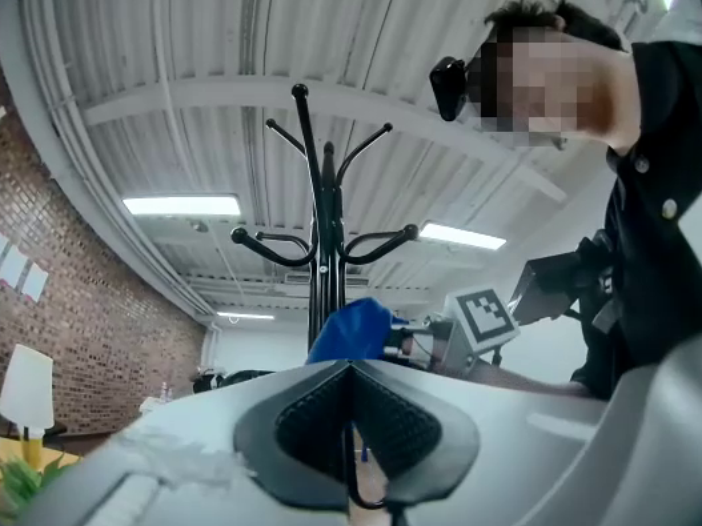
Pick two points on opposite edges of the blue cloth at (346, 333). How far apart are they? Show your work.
True size: about 6.4 cm
Edge pixels: (327, 323), (381, 352)
Size in the image = sqrt((381 - 327)^2 + (352 - 323)^2) = 61 px
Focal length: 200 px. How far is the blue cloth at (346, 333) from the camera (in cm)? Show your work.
Distance from the camera = focal length * true size / size in the image = 200 * 6.4 / 61 = 21.0 cm
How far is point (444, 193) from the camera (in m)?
2.235
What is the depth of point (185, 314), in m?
3.694
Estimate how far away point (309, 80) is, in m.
1.184
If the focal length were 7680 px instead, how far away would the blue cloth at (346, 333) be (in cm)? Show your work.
Distance from the camera = focal length * true size / size in the image = 7680 * 6.4 / 61 = 805.8 cm
